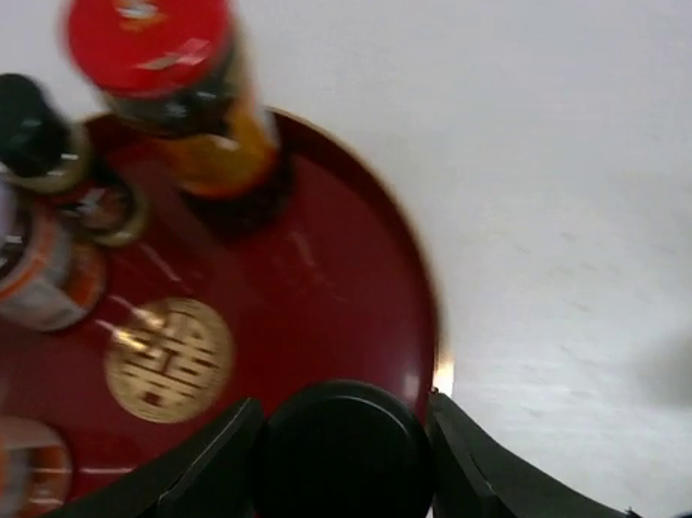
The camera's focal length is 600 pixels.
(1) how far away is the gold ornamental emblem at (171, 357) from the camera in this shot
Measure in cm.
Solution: Maybe 32.7 centimetres.
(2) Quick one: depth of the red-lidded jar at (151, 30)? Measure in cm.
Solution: About 21.5 centimetres.
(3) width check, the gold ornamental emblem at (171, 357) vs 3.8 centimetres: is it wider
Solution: Yes
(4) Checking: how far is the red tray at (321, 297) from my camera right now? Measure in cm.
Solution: I'd say 32.7 centimetres.
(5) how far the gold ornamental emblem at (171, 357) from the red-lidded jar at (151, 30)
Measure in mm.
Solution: Around 169 millimetres, point to point.
